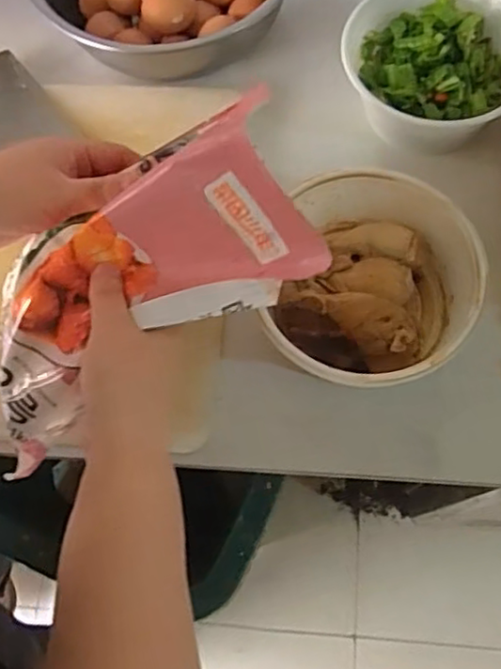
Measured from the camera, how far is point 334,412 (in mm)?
515

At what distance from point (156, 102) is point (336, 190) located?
8.17 inches

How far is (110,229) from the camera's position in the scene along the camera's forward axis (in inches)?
14.72

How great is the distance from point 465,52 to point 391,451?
0.335 metres

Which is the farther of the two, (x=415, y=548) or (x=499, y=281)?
(x=415, y=548)

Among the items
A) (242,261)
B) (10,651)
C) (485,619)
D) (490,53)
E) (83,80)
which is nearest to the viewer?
(242,261)

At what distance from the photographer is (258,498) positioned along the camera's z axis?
2.445ft

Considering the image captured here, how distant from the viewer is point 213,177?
0.341 m

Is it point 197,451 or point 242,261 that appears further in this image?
point 197,451

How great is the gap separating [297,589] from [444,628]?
26.3 centimetres

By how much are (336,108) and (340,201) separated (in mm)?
126

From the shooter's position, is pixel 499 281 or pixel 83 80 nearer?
pixel 499 281

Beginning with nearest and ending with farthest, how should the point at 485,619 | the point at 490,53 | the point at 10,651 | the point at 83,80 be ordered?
the point at 10,651
the point at 490,53
the point at 83,80
the point at 485,619

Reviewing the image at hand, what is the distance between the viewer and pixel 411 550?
1.204 m

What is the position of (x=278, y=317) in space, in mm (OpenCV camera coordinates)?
(22, -14, 485)

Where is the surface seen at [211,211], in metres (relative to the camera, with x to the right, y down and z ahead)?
(-0.022, -0.069, 0.356)

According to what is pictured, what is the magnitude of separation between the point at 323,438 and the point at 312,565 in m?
0.754

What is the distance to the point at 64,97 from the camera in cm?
60.2

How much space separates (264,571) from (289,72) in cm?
90.1

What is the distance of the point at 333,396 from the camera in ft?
1.709

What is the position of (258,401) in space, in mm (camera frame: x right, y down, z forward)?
(6, 53, 516)

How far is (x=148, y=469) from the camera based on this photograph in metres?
0.341

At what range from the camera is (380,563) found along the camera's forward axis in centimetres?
119.9
